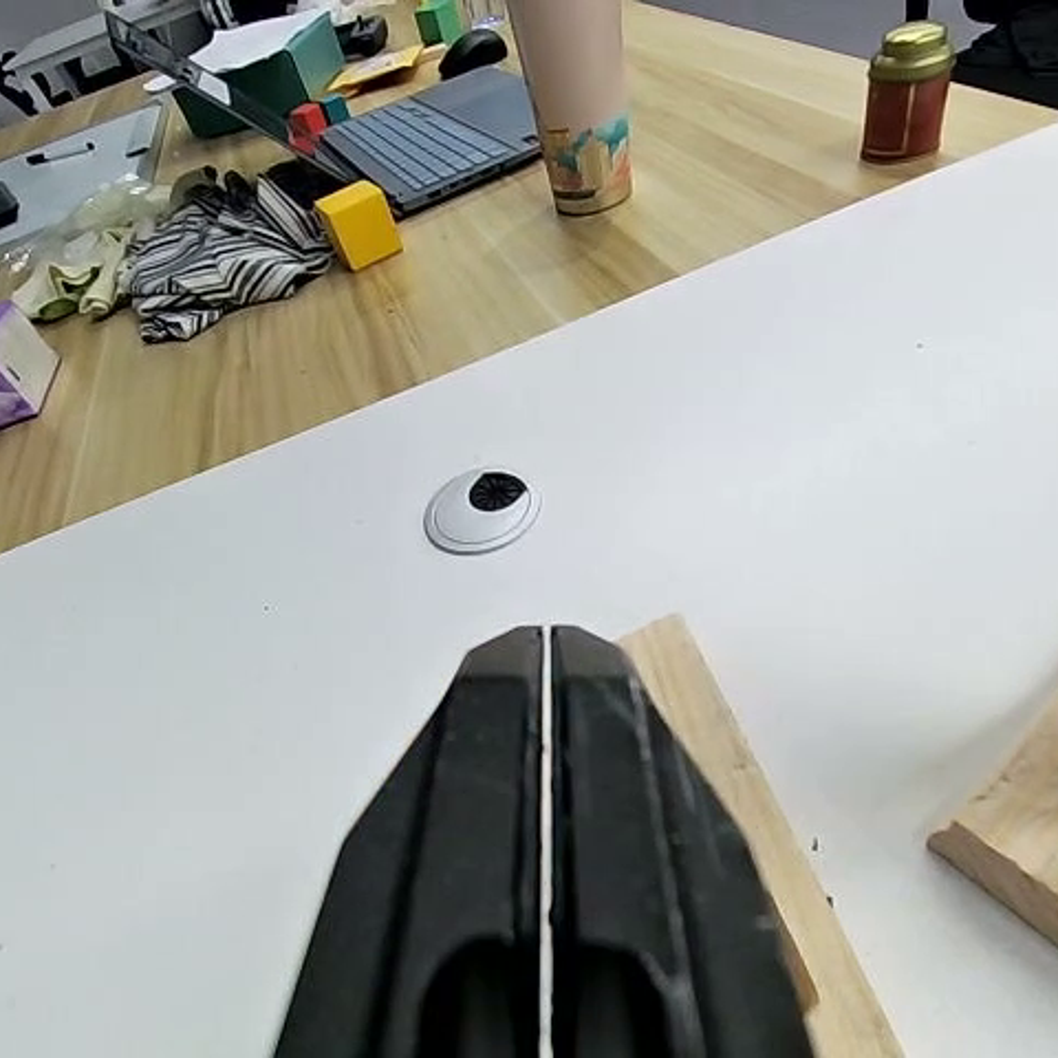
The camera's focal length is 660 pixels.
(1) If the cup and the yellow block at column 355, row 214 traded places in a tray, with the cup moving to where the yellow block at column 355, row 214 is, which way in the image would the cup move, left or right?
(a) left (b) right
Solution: a
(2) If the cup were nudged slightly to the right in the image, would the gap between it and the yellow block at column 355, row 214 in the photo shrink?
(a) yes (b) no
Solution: b
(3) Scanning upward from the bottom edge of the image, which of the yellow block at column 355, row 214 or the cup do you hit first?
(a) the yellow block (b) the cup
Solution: a
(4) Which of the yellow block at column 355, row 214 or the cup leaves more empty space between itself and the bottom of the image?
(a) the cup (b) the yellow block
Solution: a
